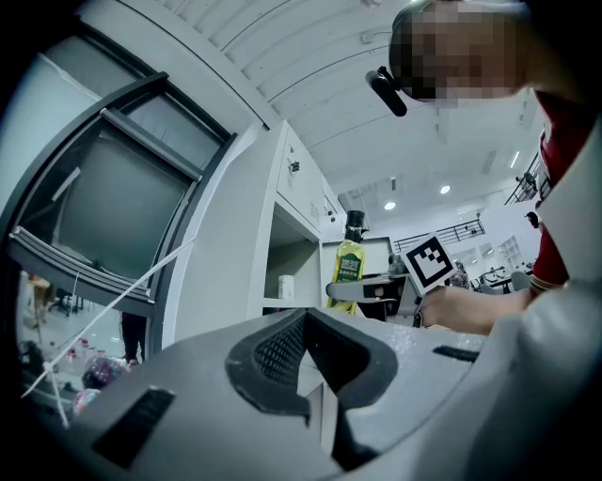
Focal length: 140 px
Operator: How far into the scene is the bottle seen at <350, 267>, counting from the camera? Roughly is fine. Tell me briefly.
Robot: Estimated at 23 cm.
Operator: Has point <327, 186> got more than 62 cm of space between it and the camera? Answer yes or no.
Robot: Yes
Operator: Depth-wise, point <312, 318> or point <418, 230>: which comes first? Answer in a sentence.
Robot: I'd say point <312, 318>.
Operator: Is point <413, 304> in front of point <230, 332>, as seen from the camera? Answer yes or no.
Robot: No
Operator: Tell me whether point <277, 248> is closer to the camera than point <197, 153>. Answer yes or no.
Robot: Yes
